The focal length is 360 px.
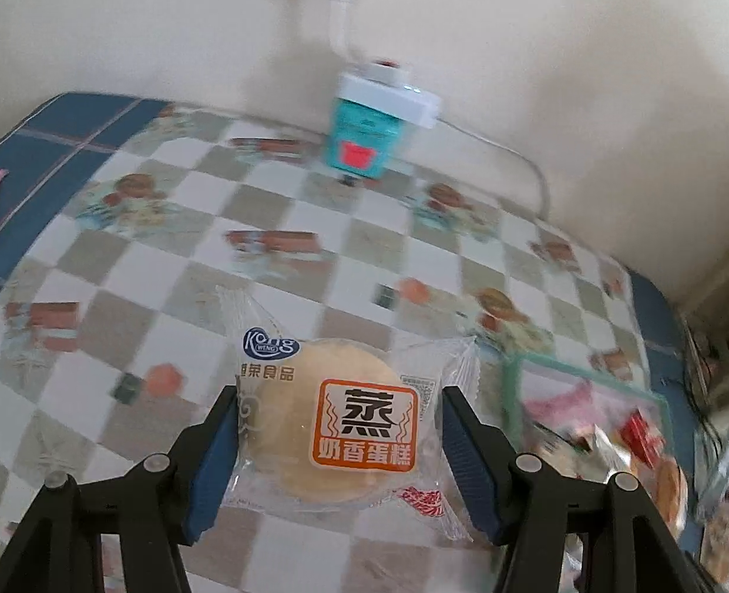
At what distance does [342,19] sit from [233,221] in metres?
0.286

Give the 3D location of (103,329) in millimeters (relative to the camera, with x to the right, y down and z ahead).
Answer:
(-217, 27, 244)

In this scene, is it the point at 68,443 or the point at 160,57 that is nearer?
the point at 68,443

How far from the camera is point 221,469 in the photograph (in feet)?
0.258

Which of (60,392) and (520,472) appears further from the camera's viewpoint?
(60,392)

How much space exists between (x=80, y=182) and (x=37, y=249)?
10.7 cm

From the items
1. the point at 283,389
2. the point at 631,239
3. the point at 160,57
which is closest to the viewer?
the point at 283,389

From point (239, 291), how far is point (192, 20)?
1.317 feet

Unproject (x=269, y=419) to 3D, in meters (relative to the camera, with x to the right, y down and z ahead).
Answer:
(-0.027, 0.036, 0.098)

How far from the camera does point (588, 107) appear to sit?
376mm

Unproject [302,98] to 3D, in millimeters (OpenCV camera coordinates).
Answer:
(-81, -275, 442)

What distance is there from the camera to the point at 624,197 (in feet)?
1.524

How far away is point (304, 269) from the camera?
1.115ft

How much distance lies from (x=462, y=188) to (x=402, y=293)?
0.235 metres

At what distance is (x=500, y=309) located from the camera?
0.387 metres

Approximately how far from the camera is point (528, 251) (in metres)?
0.469

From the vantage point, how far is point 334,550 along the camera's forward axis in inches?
8.25

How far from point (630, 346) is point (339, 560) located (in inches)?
19.14

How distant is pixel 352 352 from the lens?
11.0cm

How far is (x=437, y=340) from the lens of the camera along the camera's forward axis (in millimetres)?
337

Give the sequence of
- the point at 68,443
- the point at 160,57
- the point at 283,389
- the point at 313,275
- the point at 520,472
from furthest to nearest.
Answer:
the point at 160,57 → the point at 313,275 → the point at 68,443 → the point at 283,389 → the point at 520,472

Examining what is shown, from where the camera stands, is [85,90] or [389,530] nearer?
[389,530]

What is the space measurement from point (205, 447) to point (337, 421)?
3.7 cm
